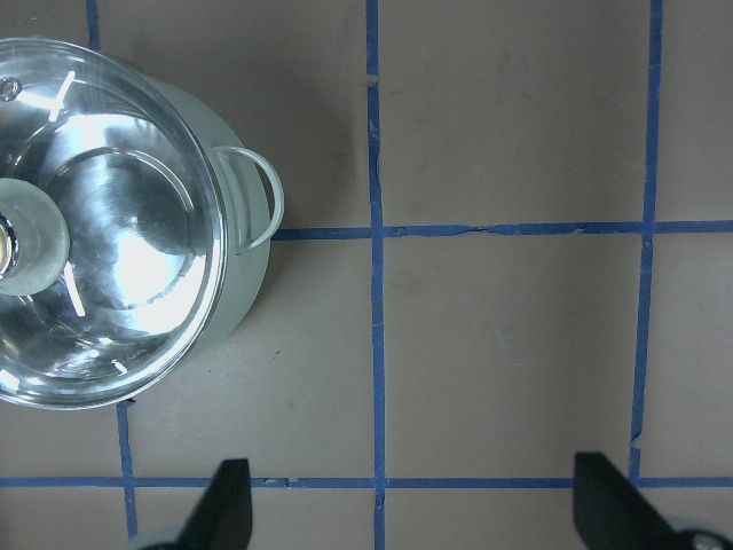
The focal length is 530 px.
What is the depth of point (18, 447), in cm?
51.1
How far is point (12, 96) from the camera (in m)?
0.382
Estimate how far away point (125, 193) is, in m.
0.434
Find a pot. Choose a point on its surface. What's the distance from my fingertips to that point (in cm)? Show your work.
Where the fingertips would meet: at (409, 470), depth ≈ 16.0 cm
Pot: at (139, 224), depth ≈ 43.4 cm
Ahead = object depth - fingertip depth = 43.4 - 16.0 = 27.4 cm
Right of the fingertips ≈ -20.3 cm
Down from the fingertips ≈ -9.9 cm
Distance = sqrt(ahead^2 + right^2 + down^2) = sqrt(27.4^2 + (-20.3)^2 + (-9.9)^2) = 35.5 cm
